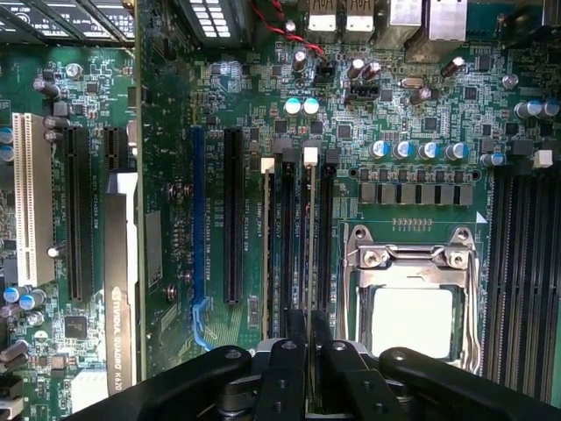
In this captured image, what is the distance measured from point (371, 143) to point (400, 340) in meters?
0.10

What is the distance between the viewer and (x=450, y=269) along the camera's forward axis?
0.603 feet

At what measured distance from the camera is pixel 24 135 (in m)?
0.17

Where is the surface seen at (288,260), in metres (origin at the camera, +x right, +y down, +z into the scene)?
(0.005, 0.024, 0.182)

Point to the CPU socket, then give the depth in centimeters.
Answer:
(411, 303), 18.2 centimeters

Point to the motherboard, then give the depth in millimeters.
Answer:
(411,104), 181 millimeters

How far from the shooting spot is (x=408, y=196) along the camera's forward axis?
17.8cm

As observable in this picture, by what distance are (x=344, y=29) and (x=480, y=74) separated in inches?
3.07

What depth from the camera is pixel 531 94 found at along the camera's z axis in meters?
0.18

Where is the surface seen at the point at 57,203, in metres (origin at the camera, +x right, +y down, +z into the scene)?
(-0.118, -0.006, 0.182)

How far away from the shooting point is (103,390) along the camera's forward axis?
0.602ft

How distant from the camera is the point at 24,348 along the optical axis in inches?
7.34

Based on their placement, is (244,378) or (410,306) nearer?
(244,378)

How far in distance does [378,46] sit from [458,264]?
0.12m

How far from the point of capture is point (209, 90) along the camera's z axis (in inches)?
7.07

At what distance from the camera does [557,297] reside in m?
0.19

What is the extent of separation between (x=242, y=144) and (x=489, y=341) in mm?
173

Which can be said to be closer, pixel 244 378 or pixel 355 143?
pixel 244 378
